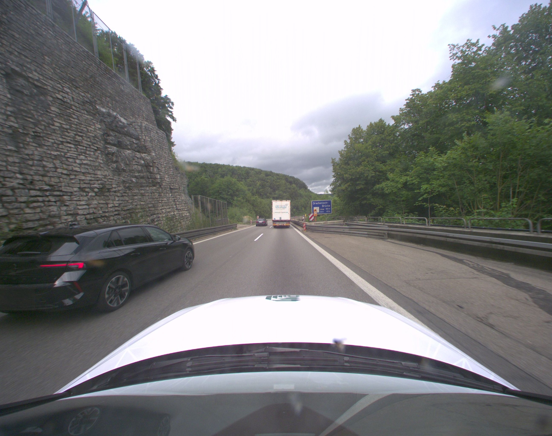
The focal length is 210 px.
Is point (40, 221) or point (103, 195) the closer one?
point (40, 221)

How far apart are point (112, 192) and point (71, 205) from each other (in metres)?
2.44

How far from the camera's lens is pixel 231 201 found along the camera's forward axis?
77.3 m

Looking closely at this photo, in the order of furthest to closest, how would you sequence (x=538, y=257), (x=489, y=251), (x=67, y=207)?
1. (x=67, y=207)
2. (x=489, y=251)
3. (x=538, y=257)

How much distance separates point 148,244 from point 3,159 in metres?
5.90

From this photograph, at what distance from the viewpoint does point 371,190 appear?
2145cm

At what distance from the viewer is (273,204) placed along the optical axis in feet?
90.9

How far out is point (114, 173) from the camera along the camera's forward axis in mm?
10377

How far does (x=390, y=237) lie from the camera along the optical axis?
41.2ft

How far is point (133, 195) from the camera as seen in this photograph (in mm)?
11286

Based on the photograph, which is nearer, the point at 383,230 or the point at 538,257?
the point at 538,257

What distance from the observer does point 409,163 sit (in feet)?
64.3

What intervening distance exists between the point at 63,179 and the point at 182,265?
5.86 metres

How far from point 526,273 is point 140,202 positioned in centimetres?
1544

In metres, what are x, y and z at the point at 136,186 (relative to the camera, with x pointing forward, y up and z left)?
(11.85, 1.70, 8.24)

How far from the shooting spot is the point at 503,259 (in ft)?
19.6

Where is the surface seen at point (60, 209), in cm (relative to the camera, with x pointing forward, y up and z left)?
(728, 25, 772)

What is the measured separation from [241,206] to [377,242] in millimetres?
69184

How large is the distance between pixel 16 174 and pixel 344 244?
499 inches

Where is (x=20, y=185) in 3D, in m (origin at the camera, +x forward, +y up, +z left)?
(6.28, 0.93, 7.90)

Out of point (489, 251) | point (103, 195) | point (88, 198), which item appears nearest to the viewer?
point (489, 251)

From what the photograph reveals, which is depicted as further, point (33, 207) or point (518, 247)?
point (33, 207)

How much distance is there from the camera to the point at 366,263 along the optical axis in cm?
663
